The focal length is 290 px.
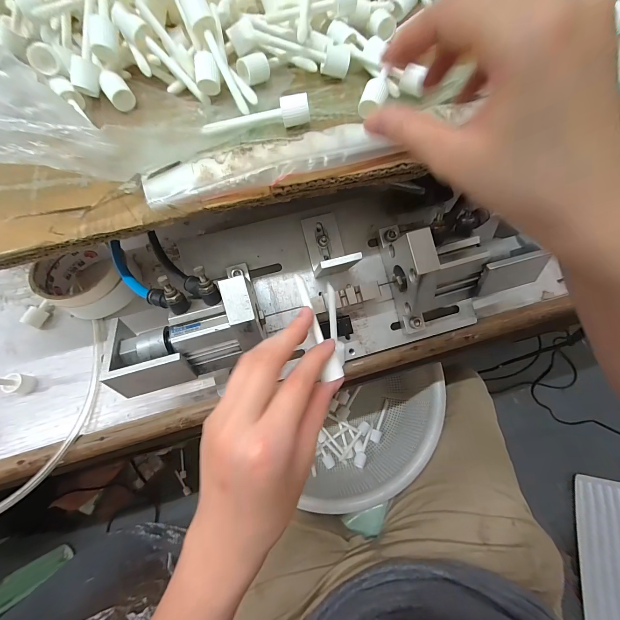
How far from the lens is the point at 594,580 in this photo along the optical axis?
32.88 inches

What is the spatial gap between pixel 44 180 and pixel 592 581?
1474 millimetres

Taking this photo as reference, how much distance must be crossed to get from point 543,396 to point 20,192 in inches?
44.69

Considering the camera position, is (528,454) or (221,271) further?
(528,454)

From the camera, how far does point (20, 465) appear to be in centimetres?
27.7

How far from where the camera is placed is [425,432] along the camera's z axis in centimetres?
45.4

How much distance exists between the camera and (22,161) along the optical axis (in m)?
0.165

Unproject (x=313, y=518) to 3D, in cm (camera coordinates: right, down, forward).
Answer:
(0.5, 29.7, 41.5)

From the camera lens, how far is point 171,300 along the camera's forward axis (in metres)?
0.222

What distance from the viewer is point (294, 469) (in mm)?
163

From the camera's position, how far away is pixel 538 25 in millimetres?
102

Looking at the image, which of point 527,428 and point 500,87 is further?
point 527,428

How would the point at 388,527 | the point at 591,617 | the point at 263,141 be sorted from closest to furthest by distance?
the point at 263,141 → the point at 388,527 → the point at 591,617

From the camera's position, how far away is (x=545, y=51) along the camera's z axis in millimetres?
102

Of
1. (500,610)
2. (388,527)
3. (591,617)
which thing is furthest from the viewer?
(591,617)

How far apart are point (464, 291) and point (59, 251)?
33.1cm

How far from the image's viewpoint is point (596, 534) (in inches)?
33.63

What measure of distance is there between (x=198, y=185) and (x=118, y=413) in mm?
245

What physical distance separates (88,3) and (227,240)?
0.193 metres

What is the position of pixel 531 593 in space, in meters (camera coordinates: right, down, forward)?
(0.236, 0.302, 0.311)

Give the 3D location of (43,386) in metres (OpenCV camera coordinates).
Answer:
(-0.284, 0.082, 0.310)

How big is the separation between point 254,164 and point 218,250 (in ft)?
0.375

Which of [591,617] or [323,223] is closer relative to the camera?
[323,223]
